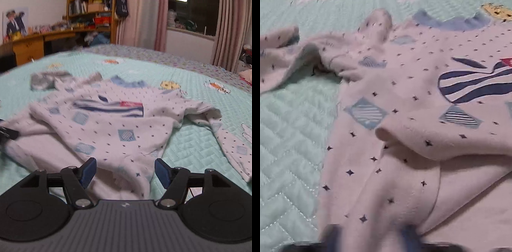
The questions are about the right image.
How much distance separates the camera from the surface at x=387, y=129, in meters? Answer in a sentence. The surface at x=387, y=129 appears at a camera distance of 0.175 m.
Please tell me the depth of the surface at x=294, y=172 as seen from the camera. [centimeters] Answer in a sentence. Measured from the camera, the surface at x=294, y=172 is 19.5 cm away.
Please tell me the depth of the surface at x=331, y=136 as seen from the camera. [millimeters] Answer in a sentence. From where the picture was taken, the surface at x=331, y=136 is about 202 mm away.
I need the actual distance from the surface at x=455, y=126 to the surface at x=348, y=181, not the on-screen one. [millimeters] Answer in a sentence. A straight line from the surface at x=455, y=126 to the surface at x=348, y=181 would be 76 mm long.
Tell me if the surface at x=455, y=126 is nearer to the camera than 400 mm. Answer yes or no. yes
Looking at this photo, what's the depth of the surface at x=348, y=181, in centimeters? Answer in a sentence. The estimated depth of the surface at x=348, y=181 from the camera is 16.5 cm.
